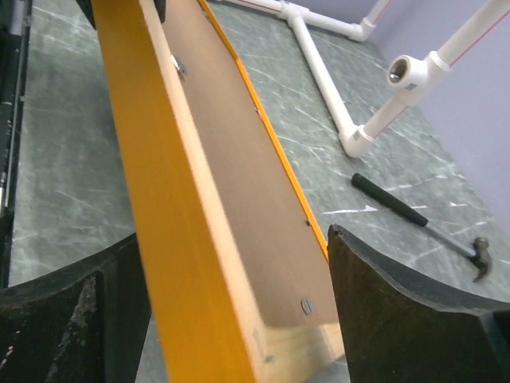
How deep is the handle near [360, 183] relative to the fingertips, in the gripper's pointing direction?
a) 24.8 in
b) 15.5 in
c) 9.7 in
c)
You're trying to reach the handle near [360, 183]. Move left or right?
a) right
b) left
a)
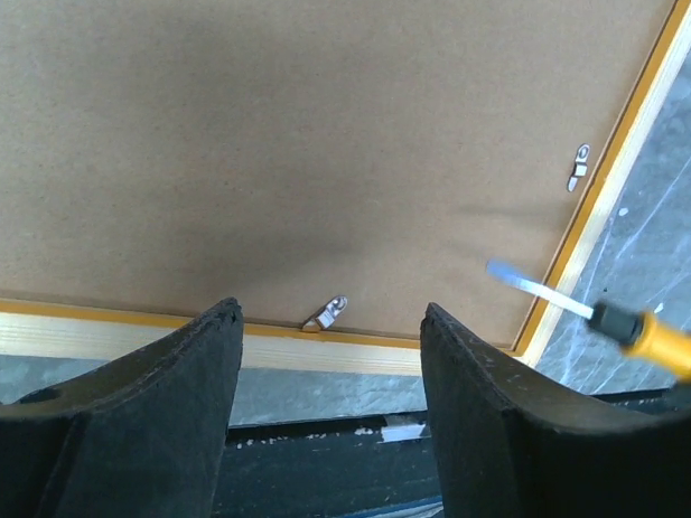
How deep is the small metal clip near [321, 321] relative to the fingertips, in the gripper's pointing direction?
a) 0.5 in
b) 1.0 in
b)
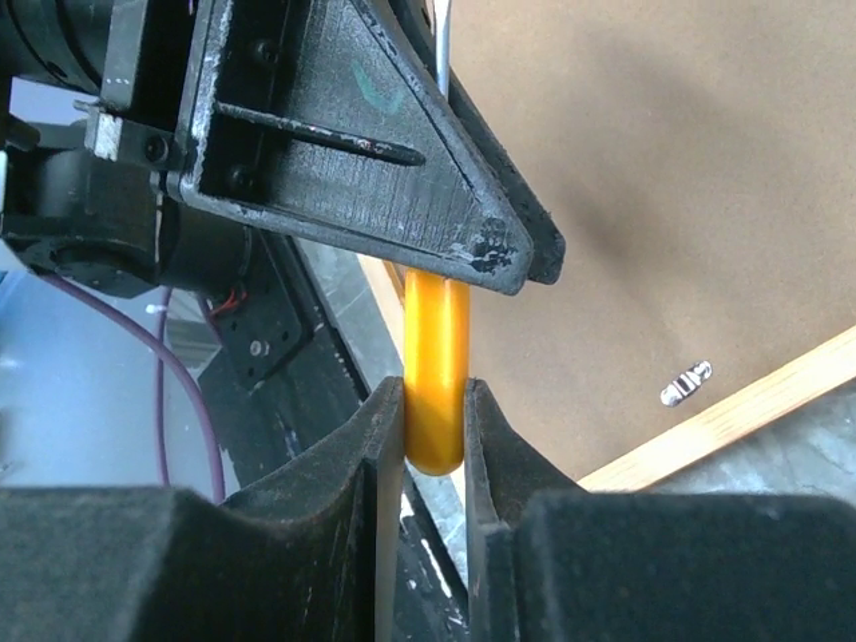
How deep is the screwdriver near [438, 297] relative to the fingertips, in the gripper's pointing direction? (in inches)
0.5 in
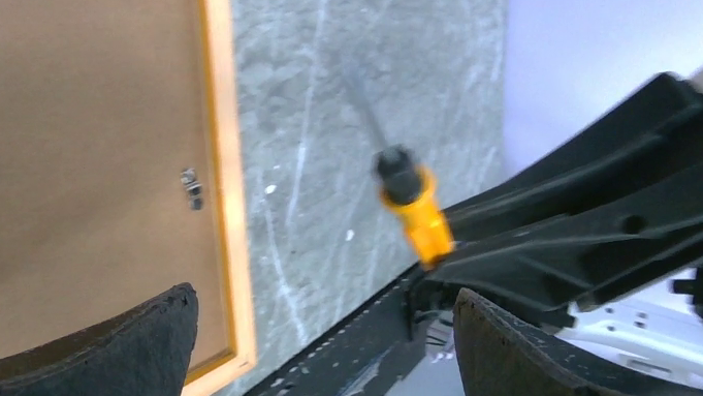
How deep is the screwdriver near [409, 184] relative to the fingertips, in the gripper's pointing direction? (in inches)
0.9 in
